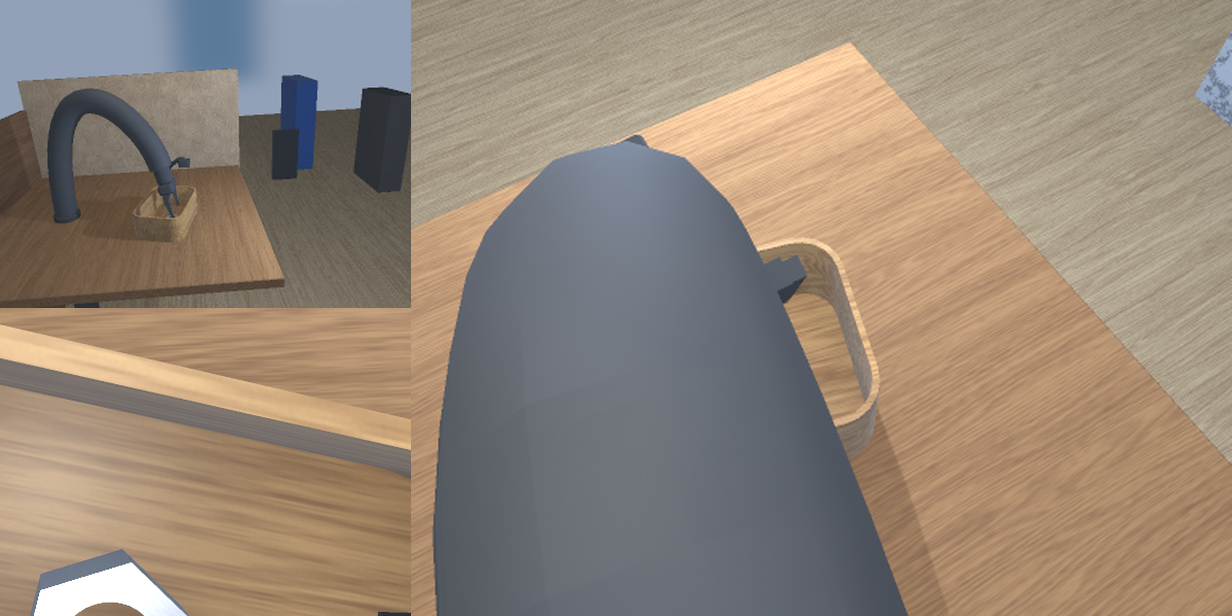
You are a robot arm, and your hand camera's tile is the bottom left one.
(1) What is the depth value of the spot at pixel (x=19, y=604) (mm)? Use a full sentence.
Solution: Seen from the camera, the spot at pixel (x=19, y=604) lies at a depth of 187 mm.
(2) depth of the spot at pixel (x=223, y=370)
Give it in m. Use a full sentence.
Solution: From the lens, the spot at pixel (x=223, y=370) is about 0.200 m away.
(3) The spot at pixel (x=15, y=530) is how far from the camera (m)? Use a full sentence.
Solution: Measured from the camera, the spot at pixel (x=15, y=530) is 0.186 m away.
